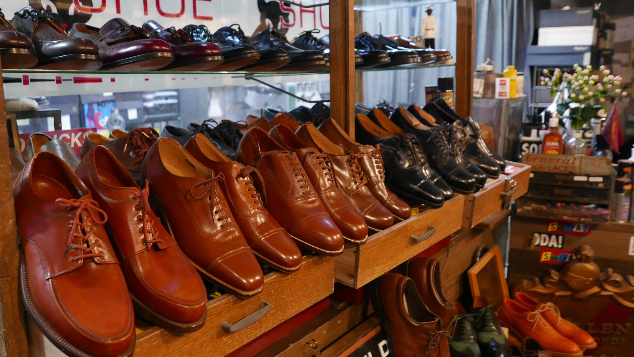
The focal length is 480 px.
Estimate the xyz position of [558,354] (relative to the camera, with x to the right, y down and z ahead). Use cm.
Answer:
(108, 79, 213)

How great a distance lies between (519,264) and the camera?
8.55 feet

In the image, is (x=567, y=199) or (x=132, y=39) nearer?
(x=132, y=39)

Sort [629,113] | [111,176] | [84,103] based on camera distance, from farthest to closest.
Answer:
[629,113], [84,103], [111,176]

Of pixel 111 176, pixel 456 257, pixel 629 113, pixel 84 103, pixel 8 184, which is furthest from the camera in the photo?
pixel 629 113

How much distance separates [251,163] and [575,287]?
1979 millimetres

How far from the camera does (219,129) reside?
1493 millimetres

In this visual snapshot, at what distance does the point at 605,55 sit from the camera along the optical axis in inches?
166

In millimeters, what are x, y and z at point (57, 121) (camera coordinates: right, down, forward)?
(-826, -182, 1512)

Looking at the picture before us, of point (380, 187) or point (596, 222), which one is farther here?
point (596, 222)

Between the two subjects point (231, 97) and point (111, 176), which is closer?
point (111, 176)

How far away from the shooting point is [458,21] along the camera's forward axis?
7.73 ft

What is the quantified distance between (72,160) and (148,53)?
0.32 m

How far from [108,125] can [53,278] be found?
116 cm

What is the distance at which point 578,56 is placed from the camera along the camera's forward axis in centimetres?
411

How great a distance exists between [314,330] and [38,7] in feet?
4.26

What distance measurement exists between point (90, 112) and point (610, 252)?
98.6 inches

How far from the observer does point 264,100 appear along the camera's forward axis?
8.09 ft

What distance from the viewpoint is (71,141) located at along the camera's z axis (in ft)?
4.68

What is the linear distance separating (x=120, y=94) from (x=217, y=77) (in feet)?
1.53

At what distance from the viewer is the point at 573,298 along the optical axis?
2.46 metres

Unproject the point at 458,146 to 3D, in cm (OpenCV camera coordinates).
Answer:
(55, -13, 187)

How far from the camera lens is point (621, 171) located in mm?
2375
